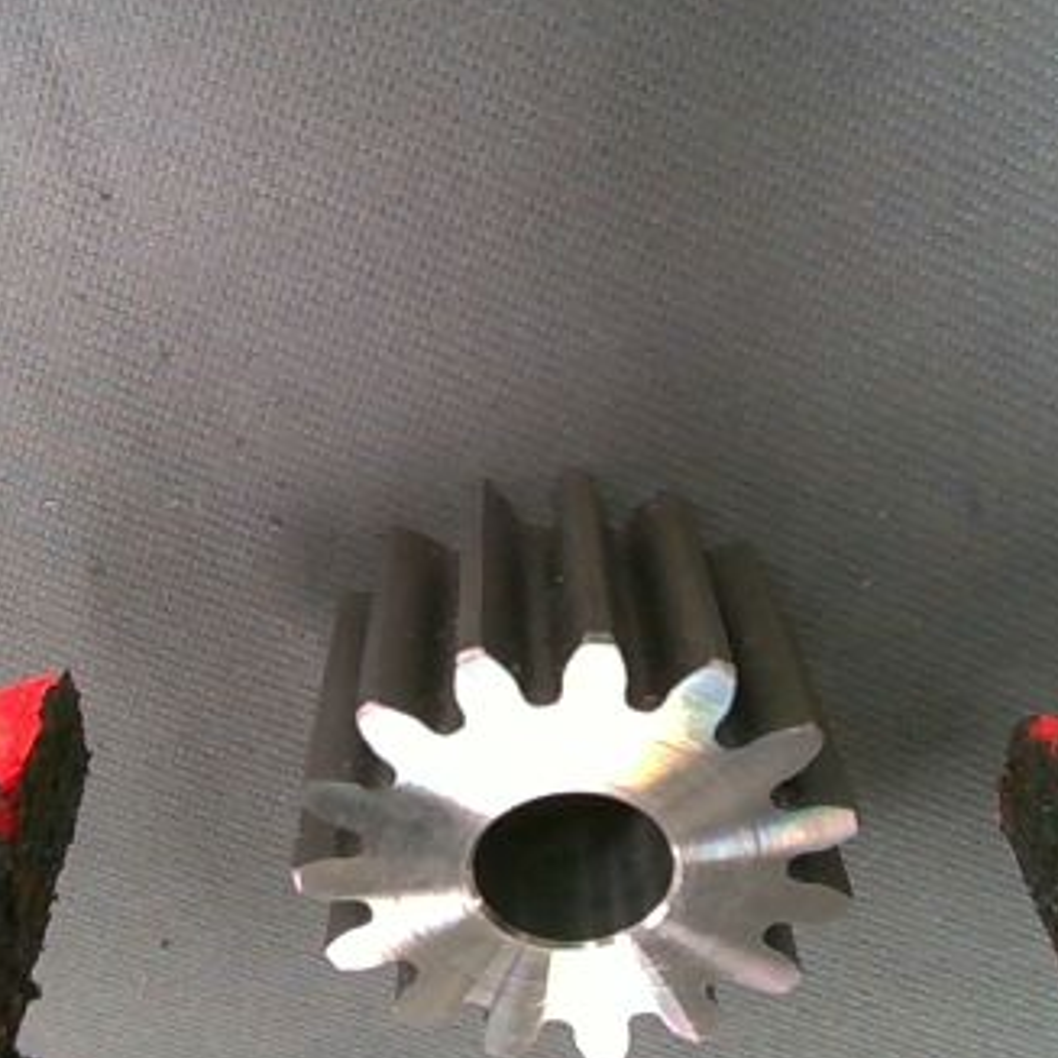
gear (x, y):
(577, 761)
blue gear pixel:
blue gear not found
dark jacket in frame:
no
